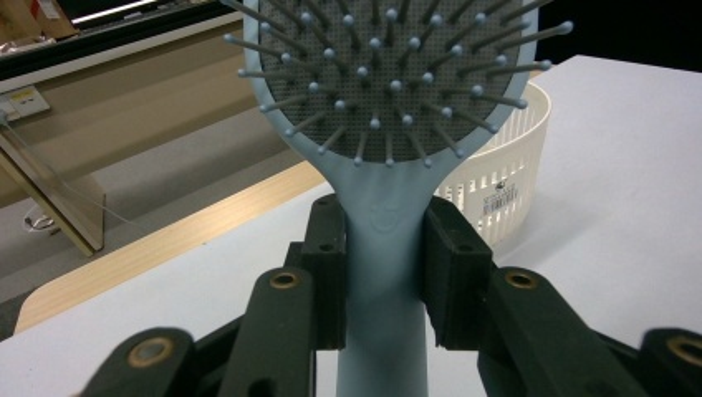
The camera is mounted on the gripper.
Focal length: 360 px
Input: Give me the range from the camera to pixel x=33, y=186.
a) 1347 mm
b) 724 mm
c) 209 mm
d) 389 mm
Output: a)
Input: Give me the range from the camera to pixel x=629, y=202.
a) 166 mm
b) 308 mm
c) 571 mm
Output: b)
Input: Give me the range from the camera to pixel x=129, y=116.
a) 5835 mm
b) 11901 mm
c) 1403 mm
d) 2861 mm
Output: c)
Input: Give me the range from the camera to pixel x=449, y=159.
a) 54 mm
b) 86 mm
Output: b)
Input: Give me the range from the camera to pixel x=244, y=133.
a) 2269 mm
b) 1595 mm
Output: a)
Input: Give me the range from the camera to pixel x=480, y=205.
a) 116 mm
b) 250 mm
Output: b)
